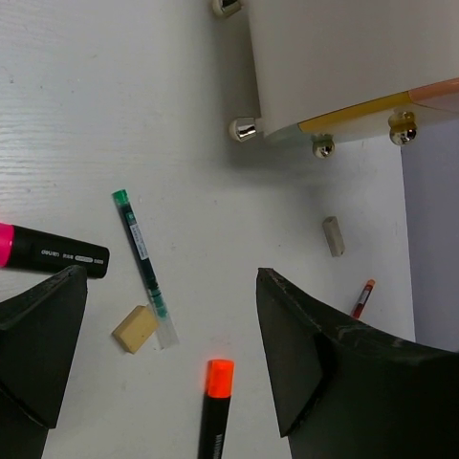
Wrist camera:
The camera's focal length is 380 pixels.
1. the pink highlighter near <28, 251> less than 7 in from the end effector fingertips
Yep.
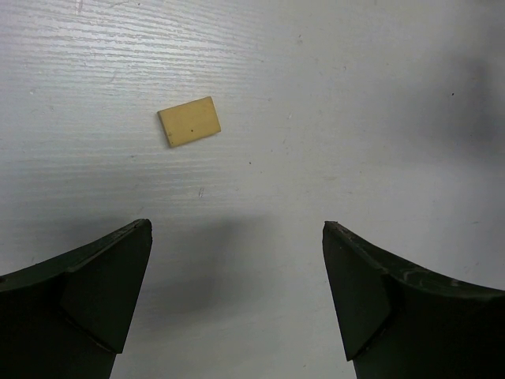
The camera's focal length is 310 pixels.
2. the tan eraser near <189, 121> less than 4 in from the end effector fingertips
Yep.
